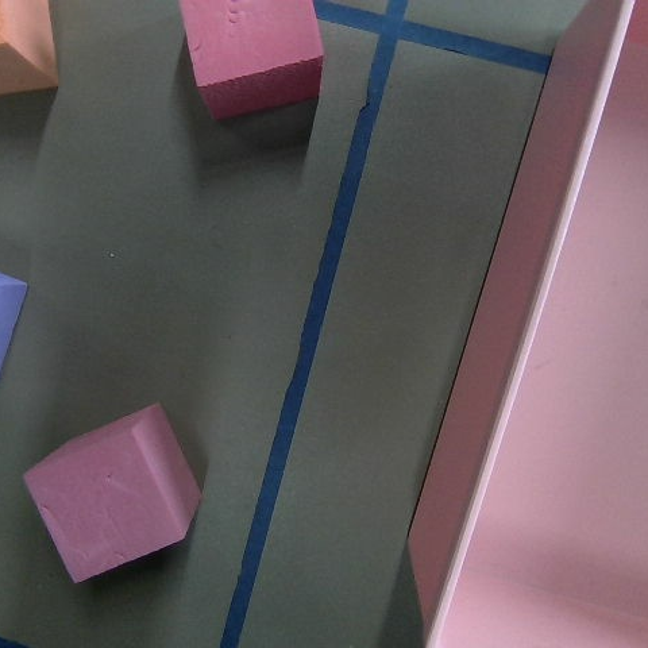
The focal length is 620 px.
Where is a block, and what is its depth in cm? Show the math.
Pixel: (116, 493)
Edge pixels: (46, 524), (186, 463)
Apparent size = √((186 − 46)² + (524 − 463)²) = 153 px
Actual size ≈ 7.7 cm
Distance from the camera = focal length × actual size ÷ apparent size = 620 × 7.7 ÷ 153 = 31.2 cm
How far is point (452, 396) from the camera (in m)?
0.339
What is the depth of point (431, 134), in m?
0.339
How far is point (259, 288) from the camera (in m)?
0.348
